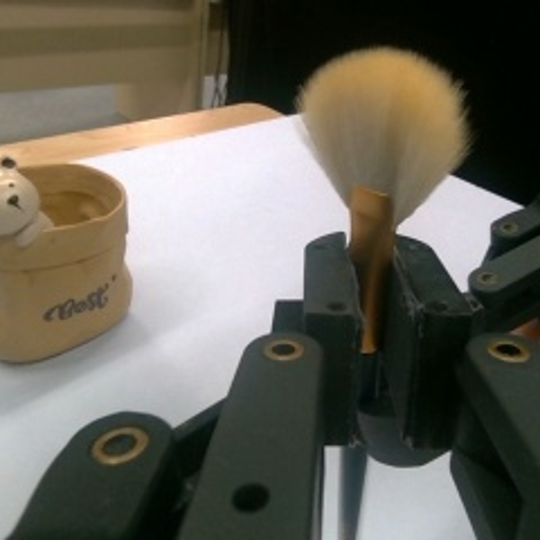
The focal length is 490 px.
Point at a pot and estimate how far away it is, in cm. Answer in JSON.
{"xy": [43, 275], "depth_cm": 22.3}
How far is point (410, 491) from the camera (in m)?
0.231
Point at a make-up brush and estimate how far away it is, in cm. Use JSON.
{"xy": [383, 124], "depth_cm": 9.1}
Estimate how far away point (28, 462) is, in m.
0.209
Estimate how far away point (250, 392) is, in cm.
6.4
